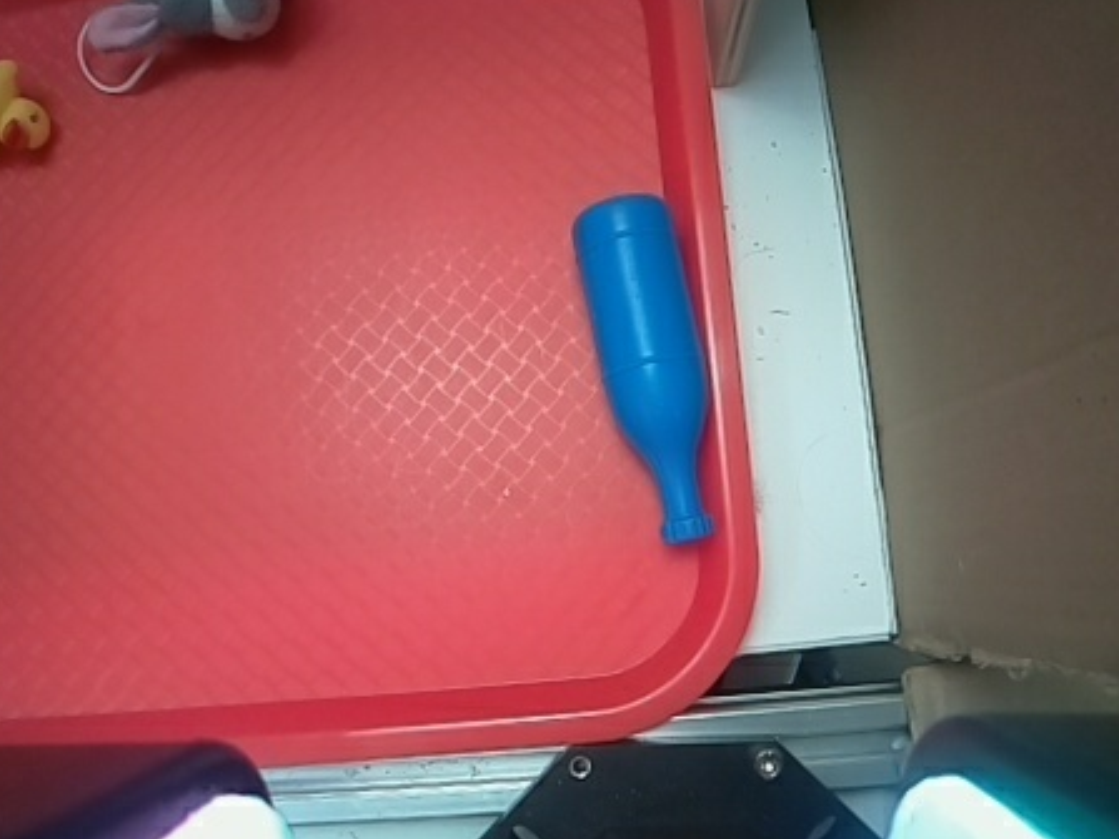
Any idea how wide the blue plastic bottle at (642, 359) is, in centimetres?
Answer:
3.3 centimetres
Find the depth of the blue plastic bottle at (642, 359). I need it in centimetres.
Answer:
26.3 centimetres
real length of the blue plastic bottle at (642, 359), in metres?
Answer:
0.113 metres
